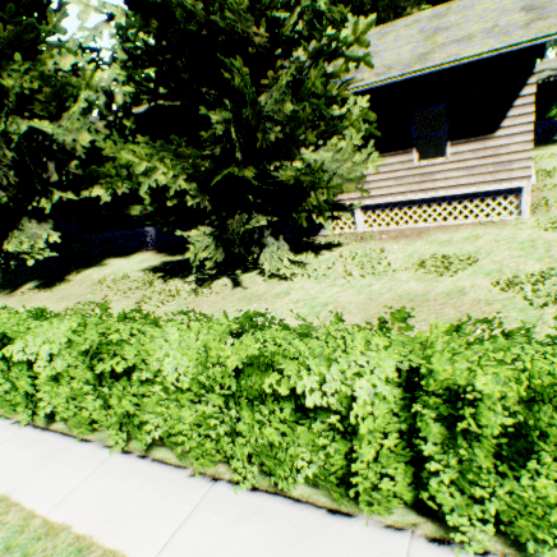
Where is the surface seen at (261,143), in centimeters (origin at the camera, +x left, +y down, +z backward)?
(43, -314, -1004)

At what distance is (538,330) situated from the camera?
21.6 feet

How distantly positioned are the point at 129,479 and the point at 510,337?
4.52m

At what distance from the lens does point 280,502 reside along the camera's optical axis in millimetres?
4121

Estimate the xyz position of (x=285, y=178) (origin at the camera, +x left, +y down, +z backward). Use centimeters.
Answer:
(-16, -248, -1068)

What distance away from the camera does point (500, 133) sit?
12.1 meters

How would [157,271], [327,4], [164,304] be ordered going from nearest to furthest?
[164,304]
[157,271]
[327,4]

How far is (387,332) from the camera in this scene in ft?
13.4

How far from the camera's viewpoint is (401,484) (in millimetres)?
3646

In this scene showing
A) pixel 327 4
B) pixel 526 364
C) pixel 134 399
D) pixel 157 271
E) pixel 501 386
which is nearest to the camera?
pixel 501 386

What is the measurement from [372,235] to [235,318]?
10135mm

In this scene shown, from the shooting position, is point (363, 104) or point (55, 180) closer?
point (363, 104)

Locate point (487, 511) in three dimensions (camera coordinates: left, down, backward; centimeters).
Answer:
(-170, 191, -322)

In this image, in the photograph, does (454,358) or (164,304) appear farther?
(164,304)

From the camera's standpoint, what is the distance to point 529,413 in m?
2.82

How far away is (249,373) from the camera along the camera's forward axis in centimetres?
402

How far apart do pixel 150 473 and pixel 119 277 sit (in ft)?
39.1

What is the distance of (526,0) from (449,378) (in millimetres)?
14201

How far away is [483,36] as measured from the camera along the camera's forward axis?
1158 cm

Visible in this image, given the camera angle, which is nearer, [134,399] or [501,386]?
[501,386]

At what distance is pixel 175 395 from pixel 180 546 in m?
1.52

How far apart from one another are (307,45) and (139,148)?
1110 cm

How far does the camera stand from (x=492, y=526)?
3.46 metres
